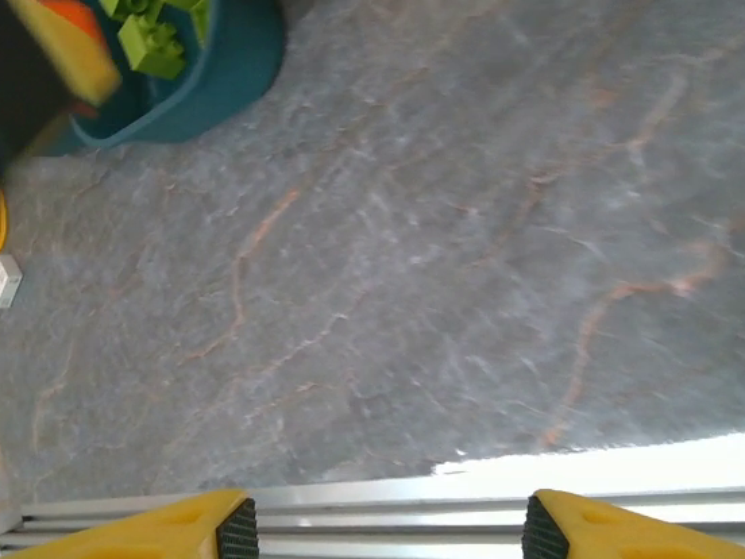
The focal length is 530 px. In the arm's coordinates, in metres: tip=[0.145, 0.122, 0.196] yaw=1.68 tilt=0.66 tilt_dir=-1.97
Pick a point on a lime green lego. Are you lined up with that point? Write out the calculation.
Lime green lego: pixel (153, 49)
Going straight down, the gripper lands at: (612, 337)
Error right in the image ~ -0.296 m
Error up in the image ~ 0.173 m
Image right, in the arm's axes = (cos(yaw), sin(yaw)) = (cos(1.68), sin(1.68)) = (-0.109, 0.994)
Image up, in the arm's axes = (-sin(yaw), cos(yaw)) = (-0.994, -0.109)
Move = error right * image right + error up * image up = -0.296 * (-0.109, 0.994) + 0.173 * (-0.994, -0.109) = (-0.140, -0.313) m
Target = tip + move = (0.145, 0.122) + (-0.140, -0.313) = (0.005, -0.191) m
Distance to move = sqrt((-0.140)**2 + (-0.313)**2) = 0.343 m
Lined up (within 0.02 m)? 0.343 >= 0.02, so no
